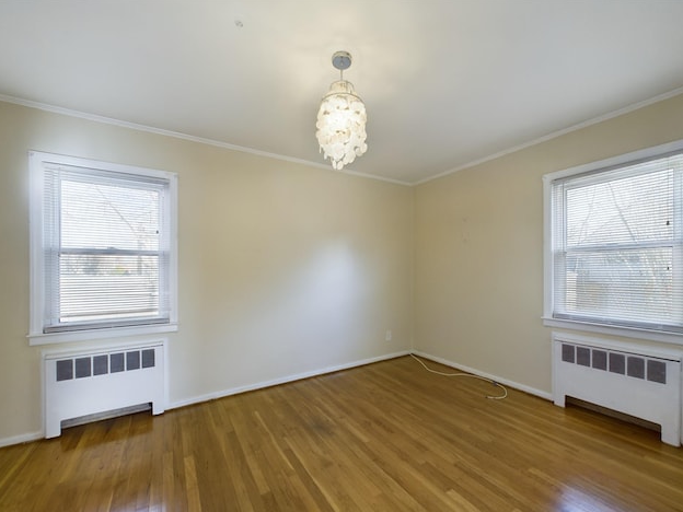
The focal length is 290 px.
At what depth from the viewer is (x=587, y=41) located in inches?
67.3

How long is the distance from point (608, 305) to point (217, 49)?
3.66 m

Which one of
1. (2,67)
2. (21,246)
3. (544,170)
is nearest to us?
(2,67)

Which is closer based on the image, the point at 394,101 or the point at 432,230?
the point at 394,101

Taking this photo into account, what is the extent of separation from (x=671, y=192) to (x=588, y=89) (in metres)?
1.04

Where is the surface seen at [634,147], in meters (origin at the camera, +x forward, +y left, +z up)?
(2.42, -2.44, 0.91)

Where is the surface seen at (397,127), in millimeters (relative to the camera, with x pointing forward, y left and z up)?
(2747, -536, 1225)

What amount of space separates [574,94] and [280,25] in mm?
2242

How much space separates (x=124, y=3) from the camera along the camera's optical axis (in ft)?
4.75

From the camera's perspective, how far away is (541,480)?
1.80m

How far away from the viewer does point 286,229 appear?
11.2 feet

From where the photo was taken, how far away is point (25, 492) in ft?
5.50

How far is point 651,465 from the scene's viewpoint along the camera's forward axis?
1929 millimetres

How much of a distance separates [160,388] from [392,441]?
2118 mm

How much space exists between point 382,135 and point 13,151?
3.06m

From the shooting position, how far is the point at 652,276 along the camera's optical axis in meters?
2.34

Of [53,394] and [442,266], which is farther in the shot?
[442,266]

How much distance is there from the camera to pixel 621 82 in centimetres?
211

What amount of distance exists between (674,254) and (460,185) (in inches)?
82.4

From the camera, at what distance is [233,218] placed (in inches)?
122

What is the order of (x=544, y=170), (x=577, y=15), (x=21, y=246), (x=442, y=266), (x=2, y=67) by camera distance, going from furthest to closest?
(x=442, y=266)
(x=544, y=170)
(x=21, y=246)
(x=2, y=67)
(x=577, y=15)

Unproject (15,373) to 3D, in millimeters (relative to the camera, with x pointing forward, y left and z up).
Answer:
(2177, 2506, -906)

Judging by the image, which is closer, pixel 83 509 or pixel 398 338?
pixel 83 509
